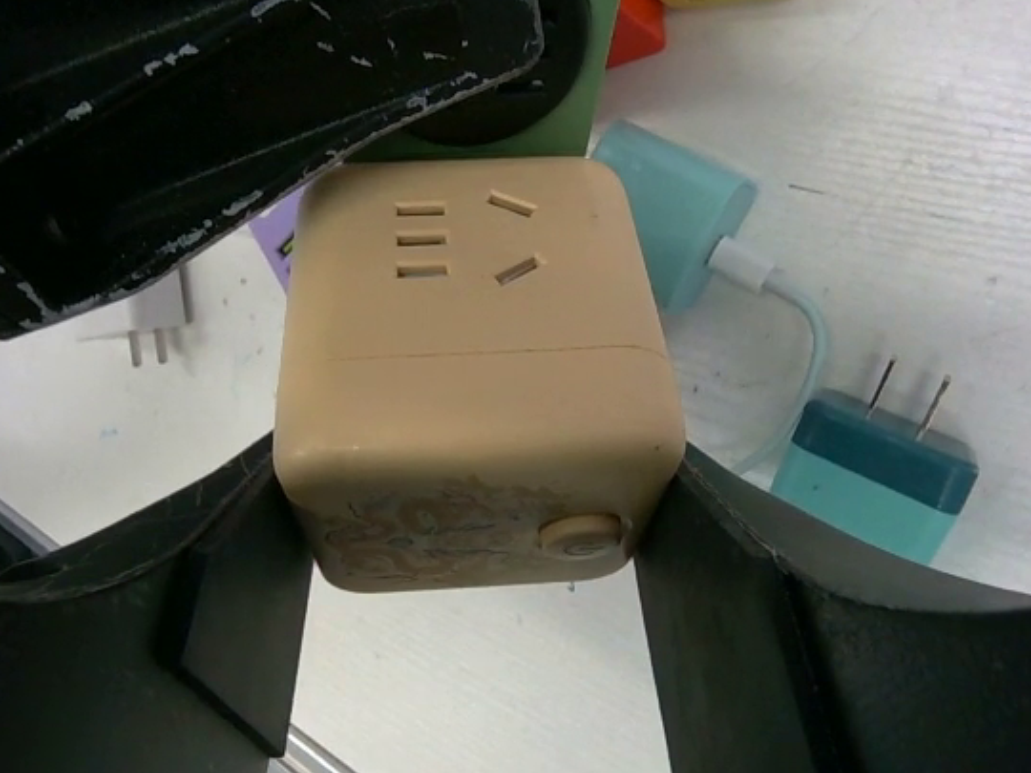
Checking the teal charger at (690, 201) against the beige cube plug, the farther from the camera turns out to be the teal charger.
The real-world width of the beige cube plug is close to 54 mm.
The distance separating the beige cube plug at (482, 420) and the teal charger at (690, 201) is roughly 126 mm.
